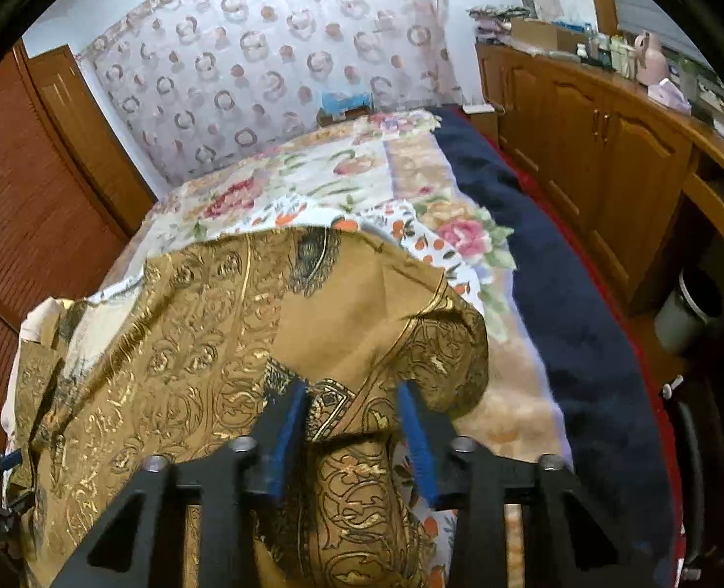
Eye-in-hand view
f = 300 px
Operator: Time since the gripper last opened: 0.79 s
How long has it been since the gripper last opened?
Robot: It has been 0.79 s since the gripper last opened.
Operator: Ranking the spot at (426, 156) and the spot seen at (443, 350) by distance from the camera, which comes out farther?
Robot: The spot at (426, 156).
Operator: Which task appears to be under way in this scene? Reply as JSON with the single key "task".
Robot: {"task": "handling or folding a piece of cloth on a bed"}
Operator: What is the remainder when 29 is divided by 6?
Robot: The remainder is 5.
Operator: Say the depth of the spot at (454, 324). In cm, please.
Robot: 14.1 cm.
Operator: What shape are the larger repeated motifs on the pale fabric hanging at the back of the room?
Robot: Round rings
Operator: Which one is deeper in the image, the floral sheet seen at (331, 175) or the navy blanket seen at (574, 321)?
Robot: The floral sheet.
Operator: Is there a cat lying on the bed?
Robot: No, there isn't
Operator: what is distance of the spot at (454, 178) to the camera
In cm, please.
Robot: 67.3 cm.
